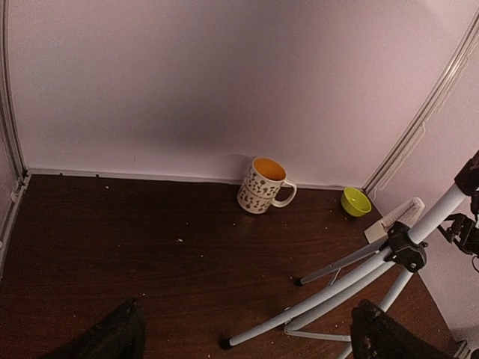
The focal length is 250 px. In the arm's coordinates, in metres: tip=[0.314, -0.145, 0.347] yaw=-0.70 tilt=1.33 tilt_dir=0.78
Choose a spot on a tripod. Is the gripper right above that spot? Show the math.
Tripod: at (403, 246)
Going straight down, the gripper lands: below the image
Error right in the image ≈ 0.178 m
Error up in the image ≈ 0.094 m
Image right, in the arm's axes = (cos(yaw), sin(yaw)) = (cos(-0.70), sin(-0.70)) = (0.765, -0.644)
Image up, in the arm's axes = (-sin(yaw), cos(yaw)) = (0.644, 0.765)
Move = error right × image right + error up × image up = 0.178 × (0.765, -0.644) + 0.094 × (0.644, 0.765) = (0.197, -0.043) m
Goal = tip + move = (0.314, -0.145) + (0.197, -0.043) = (0.511, -0.188) m
Distance to move = √(0.197² + (-0.043)²) = 0.202 m
Lined up (within 0.02 m)? 0.202 ≥ 0.02, so no
